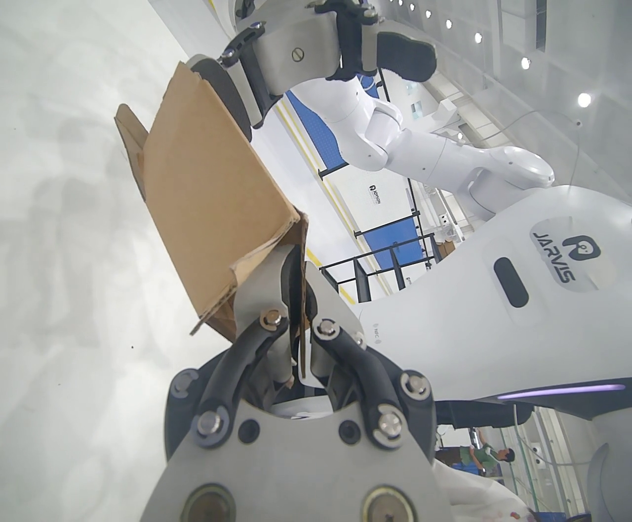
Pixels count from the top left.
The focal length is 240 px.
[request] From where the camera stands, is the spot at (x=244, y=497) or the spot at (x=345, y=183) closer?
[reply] the spot at (x=244, y=497)
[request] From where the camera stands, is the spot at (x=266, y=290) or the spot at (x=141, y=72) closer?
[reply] the spot at (x=266, y=290)
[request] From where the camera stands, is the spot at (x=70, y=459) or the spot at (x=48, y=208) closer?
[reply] the spot at (x=70, y=459)
